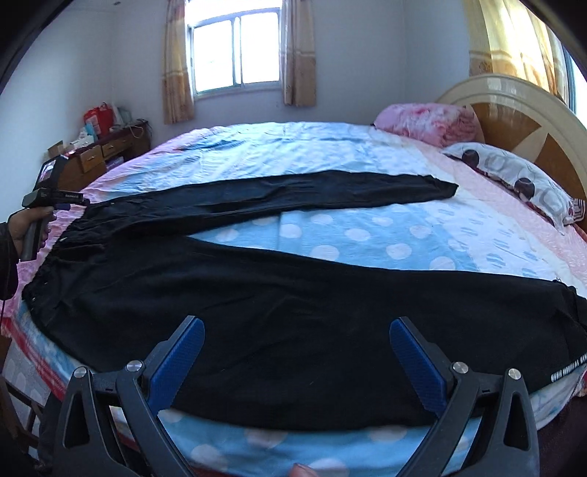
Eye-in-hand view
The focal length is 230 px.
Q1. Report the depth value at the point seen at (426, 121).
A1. Approximately 0.873 m.

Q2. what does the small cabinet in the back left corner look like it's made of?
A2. wood

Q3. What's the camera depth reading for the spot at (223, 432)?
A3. Its depth is about 0.121 m.

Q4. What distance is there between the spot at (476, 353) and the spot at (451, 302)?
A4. Roughly 0.056 m in a straight line.

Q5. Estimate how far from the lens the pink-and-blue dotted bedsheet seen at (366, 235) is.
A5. Looks like 0.286 m.

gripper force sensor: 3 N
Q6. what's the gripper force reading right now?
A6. 3 N

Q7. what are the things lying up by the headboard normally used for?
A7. resting your head on

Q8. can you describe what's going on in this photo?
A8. it's a bedroom seen through a wide lens, with a big piece of dark clothing spread out across a bed with a patterned sheet. two gripper fingers reach in from the bottom, and someone's hand at the left edge is holding a similar-looking device. there's a bright window at the back and pillows by the headboard on the right.

